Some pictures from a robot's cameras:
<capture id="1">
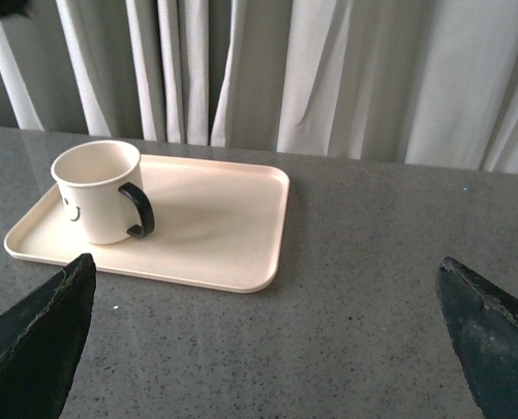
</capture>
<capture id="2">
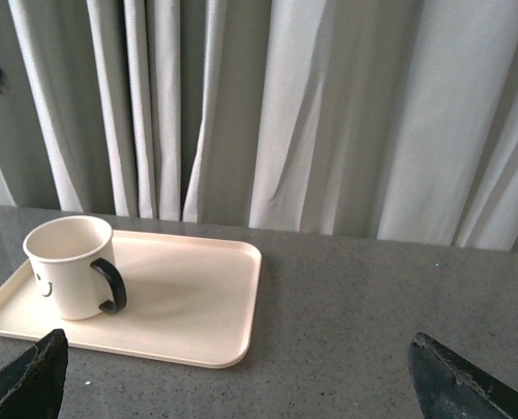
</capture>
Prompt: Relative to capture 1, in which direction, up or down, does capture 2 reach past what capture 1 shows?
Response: up

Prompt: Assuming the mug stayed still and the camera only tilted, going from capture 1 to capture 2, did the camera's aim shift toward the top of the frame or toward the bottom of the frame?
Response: toward the top of the frame

